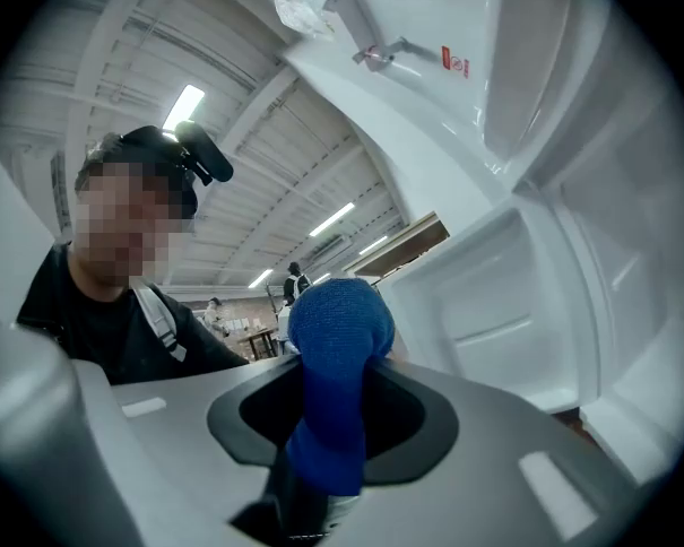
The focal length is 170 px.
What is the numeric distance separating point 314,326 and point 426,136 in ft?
1.723

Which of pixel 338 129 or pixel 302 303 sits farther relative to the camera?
pixel 338 129

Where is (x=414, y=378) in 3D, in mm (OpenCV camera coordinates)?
(34, 49, 70)

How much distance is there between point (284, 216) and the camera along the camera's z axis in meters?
3.155

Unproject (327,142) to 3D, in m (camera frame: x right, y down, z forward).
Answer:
(-0.227, -2.112, 2.371)

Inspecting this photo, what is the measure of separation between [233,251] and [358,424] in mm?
4576

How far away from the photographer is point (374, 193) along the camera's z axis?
12.216 ft

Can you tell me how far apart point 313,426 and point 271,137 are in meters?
2.887

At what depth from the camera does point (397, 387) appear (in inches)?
2.65

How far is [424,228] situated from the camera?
3.721 ft

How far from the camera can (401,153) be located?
0.643m

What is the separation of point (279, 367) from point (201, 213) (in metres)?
3.507

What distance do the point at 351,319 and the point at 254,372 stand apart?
2.14 inches

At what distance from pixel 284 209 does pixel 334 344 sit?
339.4cm

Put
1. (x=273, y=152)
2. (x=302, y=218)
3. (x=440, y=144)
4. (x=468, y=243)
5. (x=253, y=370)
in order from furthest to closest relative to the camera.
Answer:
(x=302, y=218) > (x=273, y=152) > (x=440, y=144) > (x=468, y=243) > (x=253, y=370)

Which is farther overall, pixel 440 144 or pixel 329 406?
pixel 440 144

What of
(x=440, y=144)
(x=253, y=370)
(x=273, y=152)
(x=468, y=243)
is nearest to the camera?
(x=253, y=370)

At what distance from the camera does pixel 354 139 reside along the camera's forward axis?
2.378 meters

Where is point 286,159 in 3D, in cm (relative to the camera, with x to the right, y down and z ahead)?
(-87.7, -182.1, 237.1)

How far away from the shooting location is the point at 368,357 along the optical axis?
0.289ft

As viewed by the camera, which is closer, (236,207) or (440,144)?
(440,144)

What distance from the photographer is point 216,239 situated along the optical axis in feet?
10.203

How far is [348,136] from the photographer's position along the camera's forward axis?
2380 mm
